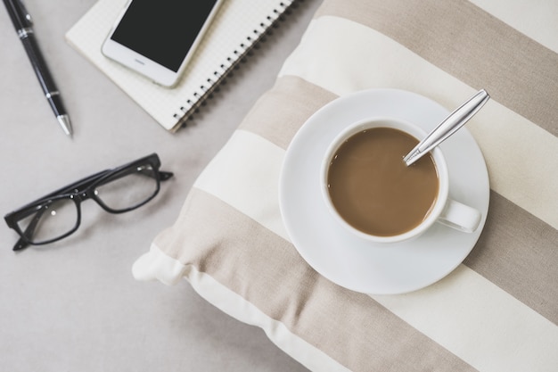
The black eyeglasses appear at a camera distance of 679 millimetres.
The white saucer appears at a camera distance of 561 millimetres.
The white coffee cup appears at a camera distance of 522 millimetres.
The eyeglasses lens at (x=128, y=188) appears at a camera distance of 703 millimetres.
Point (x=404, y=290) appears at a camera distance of 547 millimetres.
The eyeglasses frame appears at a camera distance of 678 millimetres.
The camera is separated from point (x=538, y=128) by 561 millimetres.
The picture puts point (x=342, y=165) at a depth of 547 millimetres.
